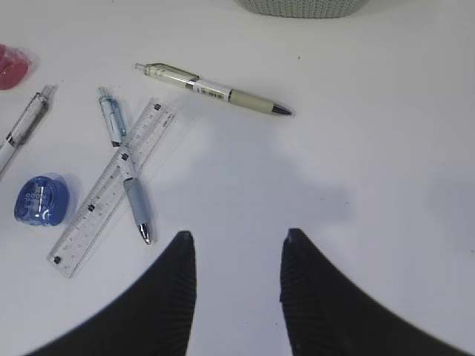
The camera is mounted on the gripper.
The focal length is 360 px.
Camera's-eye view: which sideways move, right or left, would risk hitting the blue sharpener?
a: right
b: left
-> b: left
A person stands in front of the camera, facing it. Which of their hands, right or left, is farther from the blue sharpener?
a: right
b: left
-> b: left
